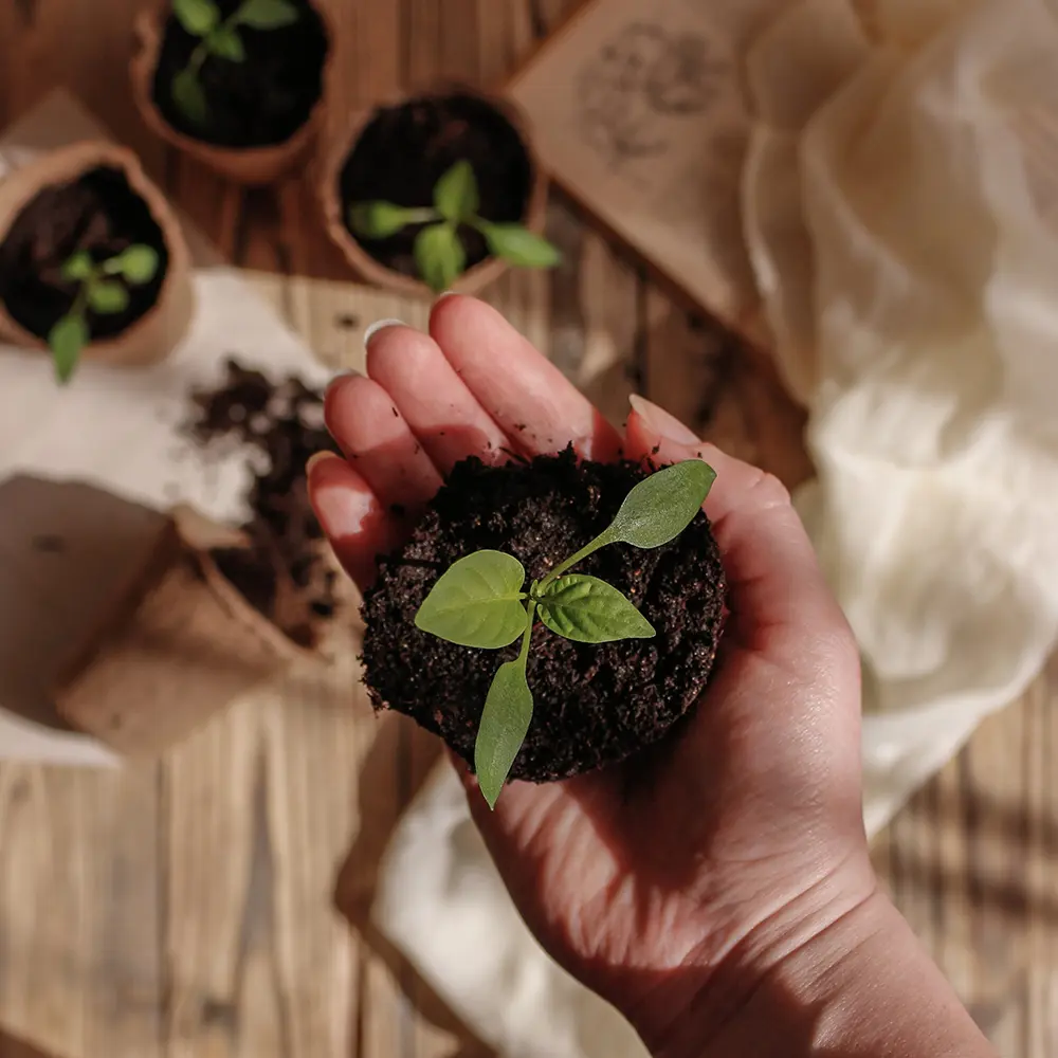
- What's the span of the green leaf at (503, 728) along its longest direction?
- 30 mm
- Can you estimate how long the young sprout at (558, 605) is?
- 73 mm
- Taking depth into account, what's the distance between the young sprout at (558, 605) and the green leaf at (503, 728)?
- 27 mm
